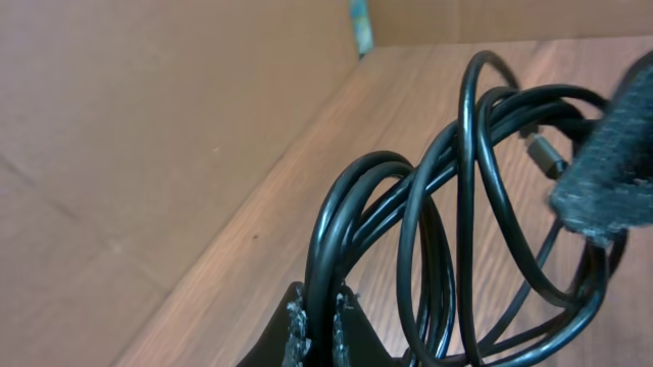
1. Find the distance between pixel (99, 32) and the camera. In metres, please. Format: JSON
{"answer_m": 0.359}
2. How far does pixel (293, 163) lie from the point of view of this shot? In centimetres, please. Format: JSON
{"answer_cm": 61.9}
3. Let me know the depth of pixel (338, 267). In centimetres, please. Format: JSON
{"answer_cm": 8.8}
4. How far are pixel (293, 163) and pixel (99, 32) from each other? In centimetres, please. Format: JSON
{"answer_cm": 34.5}
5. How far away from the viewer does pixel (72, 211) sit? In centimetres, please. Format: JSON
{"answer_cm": 36.8}
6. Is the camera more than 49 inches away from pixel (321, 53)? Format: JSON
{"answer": false}
